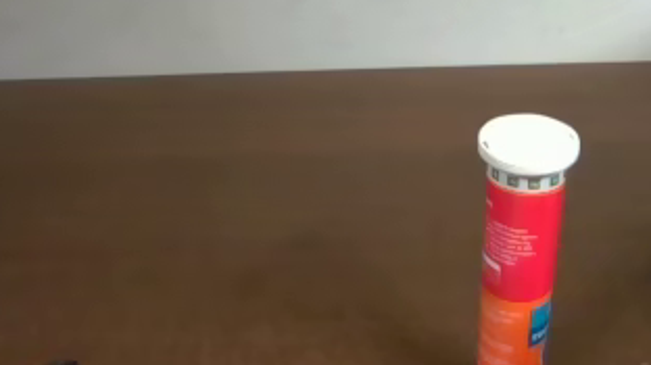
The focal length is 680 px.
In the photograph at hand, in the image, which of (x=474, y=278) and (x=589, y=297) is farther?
(x=474, y=278)

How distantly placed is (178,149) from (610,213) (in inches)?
12.56

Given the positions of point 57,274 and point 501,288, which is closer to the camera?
point 501,288

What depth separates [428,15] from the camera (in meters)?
0.605

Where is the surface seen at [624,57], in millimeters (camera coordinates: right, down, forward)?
(284, -119, 607)

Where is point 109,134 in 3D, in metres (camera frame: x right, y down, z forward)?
(-0.168, -0.039, 0.566)

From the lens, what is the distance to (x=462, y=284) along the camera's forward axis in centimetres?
37.3

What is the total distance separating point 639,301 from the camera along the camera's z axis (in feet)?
1.134

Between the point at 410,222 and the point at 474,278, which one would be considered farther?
the point at 410,222

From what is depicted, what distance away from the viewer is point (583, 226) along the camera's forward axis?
15.94 inches

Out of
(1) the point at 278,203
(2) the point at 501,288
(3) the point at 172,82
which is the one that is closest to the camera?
(2) the point at 501,288

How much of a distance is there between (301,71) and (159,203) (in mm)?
226

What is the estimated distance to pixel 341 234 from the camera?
1.387 ft

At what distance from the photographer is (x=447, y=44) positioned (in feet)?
2.026

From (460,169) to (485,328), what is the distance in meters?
0.217

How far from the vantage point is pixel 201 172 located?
1.648 ft

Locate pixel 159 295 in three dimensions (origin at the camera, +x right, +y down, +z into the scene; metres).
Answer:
(-0.089, 0.062, 0.393)

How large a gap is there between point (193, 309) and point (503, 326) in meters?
0.184

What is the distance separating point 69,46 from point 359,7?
268mm

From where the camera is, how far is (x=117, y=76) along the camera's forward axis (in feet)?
2.180

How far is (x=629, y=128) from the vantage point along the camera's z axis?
50.1 centimetres

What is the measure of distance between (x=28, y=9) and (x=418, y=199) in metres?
0.409

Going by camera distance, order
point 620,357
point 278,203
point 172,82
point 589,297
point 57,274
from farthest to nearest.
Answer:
point 172,82
point 278,203
point 57,274
point 589,297
point 620,357
